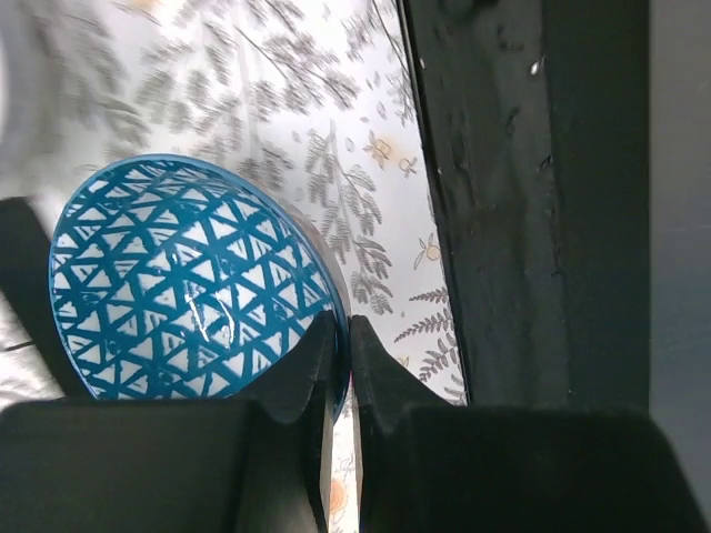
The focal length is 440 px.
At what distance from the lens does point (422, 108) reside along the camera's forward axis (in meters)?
0.223

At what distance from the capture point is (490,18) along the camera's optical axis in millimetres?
211

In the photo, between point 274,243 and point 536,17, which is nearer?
point 274,243

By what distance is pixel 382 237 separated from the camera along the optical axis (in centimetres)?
24.1

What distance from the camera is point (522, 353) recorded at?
0.900ft

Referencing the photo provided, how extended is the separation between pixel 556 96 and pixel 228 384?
214mm

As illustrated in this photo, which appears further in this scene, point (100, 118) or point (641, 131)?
point (641, 131)

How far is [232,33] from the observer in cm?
20.2

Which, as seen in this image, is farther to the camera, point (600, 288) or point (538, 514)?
point (600, 288)

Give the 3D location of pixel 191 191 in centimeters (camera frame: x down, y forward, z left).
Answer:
(-2.8, 15.5, 5.5)

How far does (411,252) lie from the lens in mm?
245

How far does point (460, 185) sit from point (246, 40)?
0.130 metres

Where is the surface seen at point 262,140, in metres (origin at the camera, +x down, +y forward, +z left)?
(-0.066, 0.219, 0.042)

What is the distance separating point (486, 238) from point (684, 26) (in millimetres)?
142

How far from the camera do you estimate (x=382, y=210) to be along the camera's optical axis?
23.6 centimetres

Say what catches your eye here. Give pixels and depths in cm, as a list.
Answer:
- blue triangle-patterned bowl [190,279]: 17.6 cm
- floral cloth [334,167]: 22.7 cm

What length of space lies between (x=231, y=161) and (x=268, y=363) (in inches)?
4.18

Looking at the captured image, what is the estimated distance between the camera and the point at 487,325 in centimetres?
26.7
